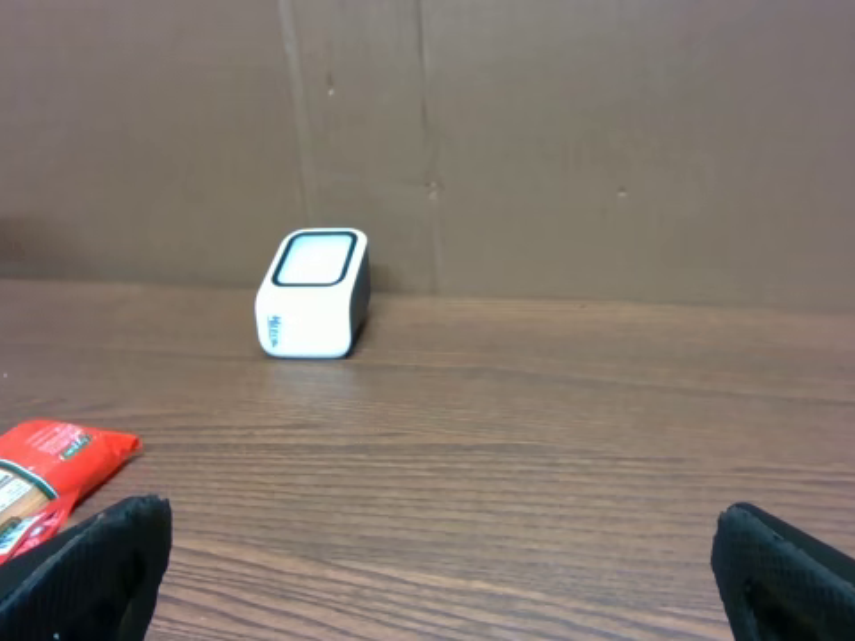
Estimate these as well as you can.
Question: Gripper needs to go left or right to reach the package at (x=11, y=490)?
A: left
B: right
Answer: A

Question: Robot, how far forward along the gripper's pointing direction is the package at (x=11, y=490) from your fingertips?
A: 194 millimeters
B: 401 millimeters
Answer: A

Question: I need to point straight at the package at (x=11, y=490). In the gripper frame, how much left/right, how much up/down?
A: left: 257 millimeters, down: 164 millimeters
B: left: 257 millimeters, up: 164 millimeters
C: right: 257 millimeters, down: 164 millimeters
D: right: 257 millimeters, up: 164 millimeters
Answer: A

